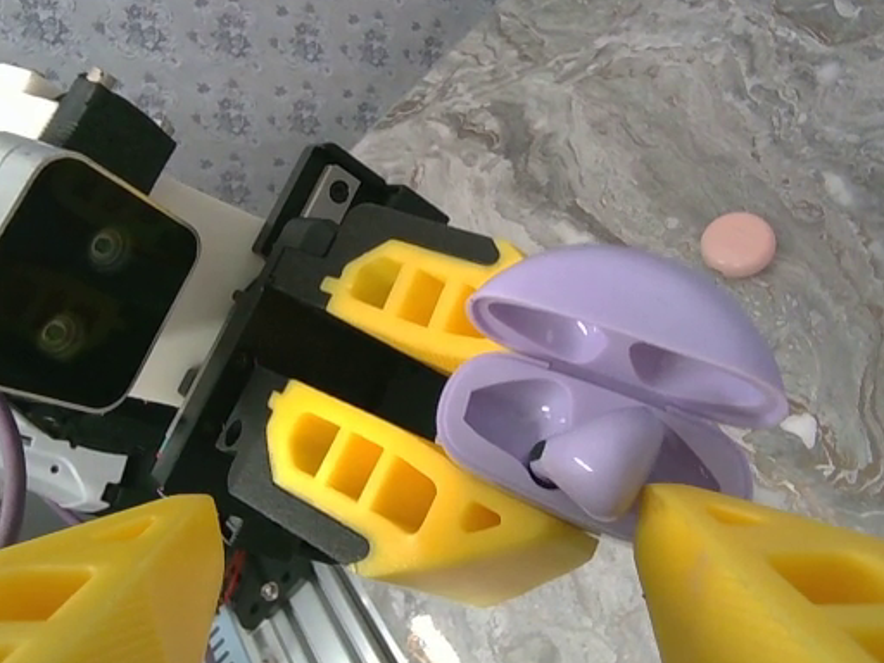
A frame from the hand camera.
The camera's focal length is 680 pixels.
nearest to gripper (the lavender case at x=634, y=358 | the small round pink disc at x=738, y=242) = the lavender case
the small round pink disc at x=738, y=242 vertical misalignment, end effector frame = 11.6 cm down
